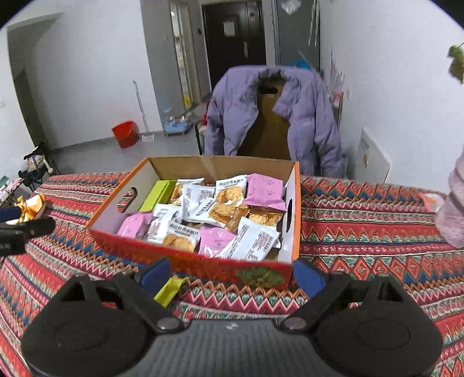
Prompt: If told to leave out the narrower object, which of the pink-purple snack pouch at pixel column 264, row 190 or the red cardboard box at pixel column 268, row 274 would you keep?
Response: The red cardboard box

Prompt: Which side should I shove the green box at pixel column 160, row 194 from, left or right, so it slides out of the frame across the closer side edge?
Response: Right

